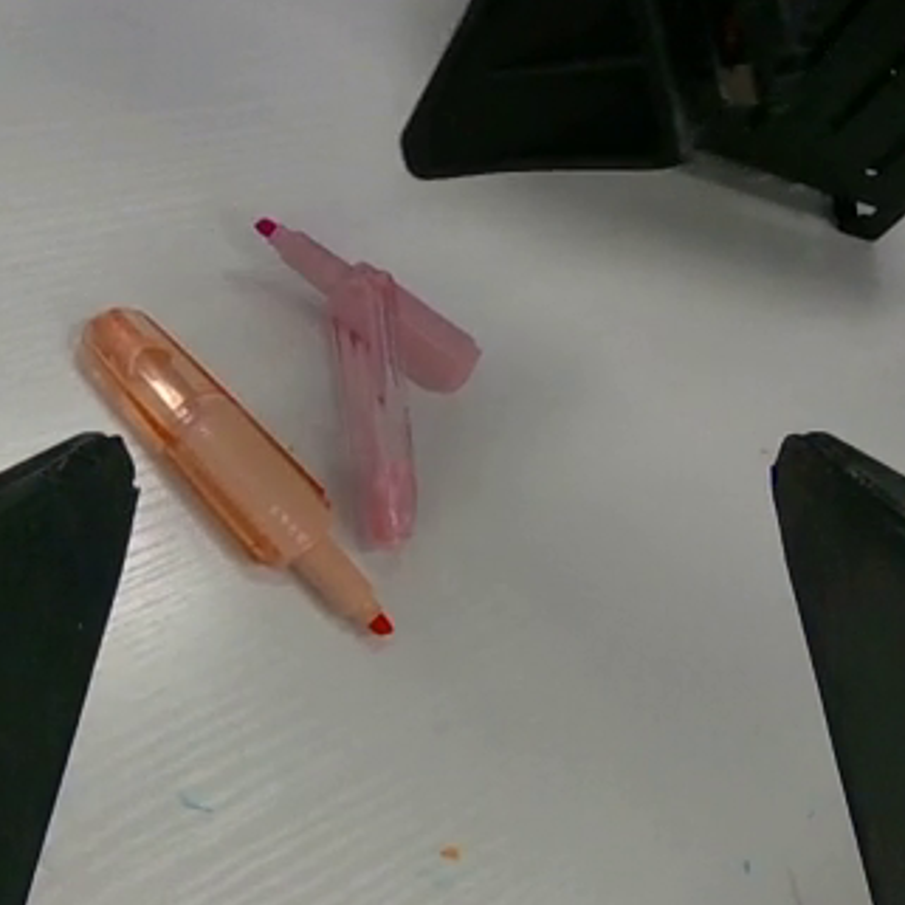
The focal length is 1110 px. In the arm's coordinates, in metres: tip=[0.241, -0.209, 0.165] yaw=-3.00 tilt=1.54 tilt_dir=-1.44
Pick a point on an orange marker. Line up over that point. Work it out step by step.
Orange marker: pixel (193, 424)
Spot straight below the gripper: (206, 764)
Error right in the picture: about -0.020 m
Error up in the picture: about 0.083 m
Picture right, in the arm's axes = (cos(yaw), sin(yaw)) = (cos(-3.00), sin(-3.00)) = (-0.990, -0.141)
Picture up, in the arm's axes = (-sin(yaw), cos(yaw)) = (0.141, -0.990)
Move = error right * picture right + error up * picture up = -0.020 * (-0.990, -0.141) + 0.083 * (0.141, -0.990) = (0.032, -0.079) m
Goal = tip + move = (0.241, -0.209) + (0.032, -0.079) = (0.273, -0.288) m
Length of the move = sqrt(0.032^2 + (-0.079)^2) = 0.085 m
Already lined up (within 0.02 m)? 0.085 >= 0.02, so no
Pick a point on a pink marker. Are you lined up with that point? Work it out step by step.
Pink marker: pixel (362, 305)
Spot straight below the gripper: (206, 764)
Error right in the picture: about 0.023 m
Error up in the picture: about 0.131 m
Picture right, in the arm's axes = (cos(yaw), sin(yaw)) = (cos(-3.00), sin(-3.00)) = (-0.990, -0.141)
Picture up, in the arm's axes = (-sin(yaw), cos(yaw)) = (0.141, -0.990)
Move = error right * picture right + error up * picture up = 0.023 * (-0.990, -0.141) + 0.131 * (0.141, -0.990) = (-0.004, -0.133) m
Goal = tip + move = (0.241, -0.209) + (-0.004, -0.133) = (0.237, -0.342) m
Length of the move = sqrt((-0.004)^2 + (-0.133)^2) = 0.133 m
Lined up (within 0.02 m)? 0.133 >= 0.02, so no
